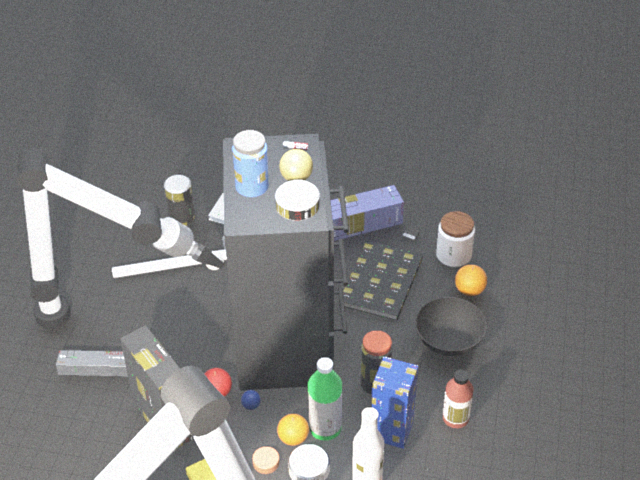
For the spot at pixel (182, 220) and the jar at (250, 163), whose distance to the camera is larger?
the spot at pixel (182, 220)

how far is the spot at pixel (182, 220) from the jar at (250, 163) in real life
2.3 ft

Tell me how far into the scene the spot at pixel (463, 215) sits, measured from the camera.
8.9 ft

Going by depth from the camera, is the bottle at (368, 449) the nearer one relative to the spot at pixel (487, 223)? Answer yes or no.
yes

